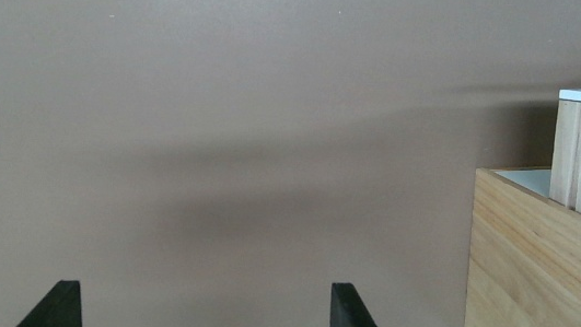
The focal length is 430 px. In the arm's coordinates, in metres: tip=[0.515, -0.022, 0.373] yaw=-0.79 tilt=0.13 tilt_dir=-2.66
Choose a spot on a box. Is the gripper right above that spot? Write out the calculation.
Box: at (526, 292)
Going straight down, the gripper lands at: (237, 116)
Error right in the picture ≈ 0.306 m
Error up in the picture ≈ -0.171 m
Picture right, in the arm's axes = (cos(yaw), sin(yaw)) = (cos(-0.79), sin(-0.79)) = (0.704, -0.710)
Picture up, in the arm's axes = (-sin(yaw), cos(yaw)) = (0.710, 0.704)
Move = error right · picture right + error up · picture up = 0.306 · (0.704, -0.710) + (-0.171) · (0.710, 0.704) = (0.094, -0.338) m
Goal = tip + move = (0.515, -0.022) + (0.094, -0.338) = (0.609, -0.360) m
Length of the move = √(0.094² + (-0.338)²) = 0.351 m
Lined up (within 0.02 m)? 0.351 ≥ 0.02, so no
